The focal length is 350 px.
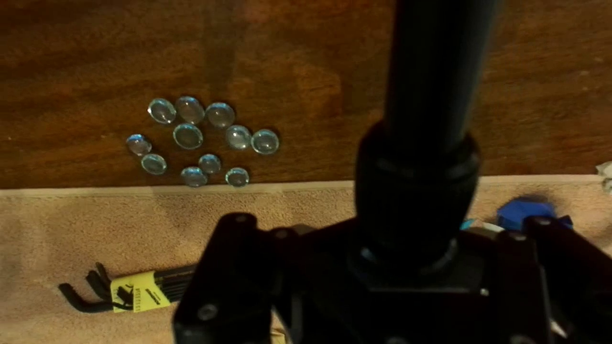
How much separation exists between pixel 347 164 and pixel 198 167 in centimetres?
12.0

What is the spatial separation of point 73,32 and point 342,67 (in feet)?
0.540

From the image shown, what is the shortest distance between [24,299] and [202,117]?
0.350m

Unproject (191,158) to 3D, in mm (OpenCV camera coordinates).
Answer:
(-91, -12, 274)

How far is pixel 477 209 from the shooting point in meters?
0.311

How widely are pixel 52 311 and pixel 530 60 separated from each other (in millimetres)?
551

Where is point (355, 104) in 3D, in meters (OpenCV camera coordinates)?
(0.033, -0.049, 0.249)

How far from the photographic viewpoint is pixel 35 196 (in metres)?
0.297

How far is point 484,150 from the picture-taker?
0.280 m

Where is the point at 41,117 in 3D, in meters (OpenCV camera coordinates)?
(-0.189, -0.039, 0.248)

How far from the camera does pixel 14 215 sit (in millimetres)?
312

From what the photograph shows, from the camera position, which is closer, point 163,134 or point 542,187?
point 163,134

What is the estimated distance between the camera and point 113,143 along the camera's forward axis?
26.4cm

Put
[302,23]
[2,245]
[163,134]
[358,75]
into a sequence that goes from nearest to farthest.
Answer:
[302,23] → [358,75] → [163,134] → [2,245]

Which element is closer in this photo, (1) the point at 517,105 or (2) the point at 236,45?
(2) the point at 236,45

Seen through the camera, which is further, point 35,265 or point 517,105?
point 35,265

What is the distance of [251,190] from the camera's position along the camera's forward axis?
29.6 cm

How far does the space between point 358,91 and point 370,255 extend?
162 mm

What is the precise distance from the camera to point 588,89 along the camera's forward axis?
0.247 meters

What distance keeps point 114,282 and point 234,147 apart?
213 mm

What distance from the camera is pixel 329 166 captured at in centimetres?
28.6

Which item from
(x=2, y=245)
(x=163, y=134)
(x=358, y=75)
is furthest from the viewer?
(x=2, y=245)

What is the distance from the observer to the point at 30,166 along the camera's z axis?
27.6 centimetres
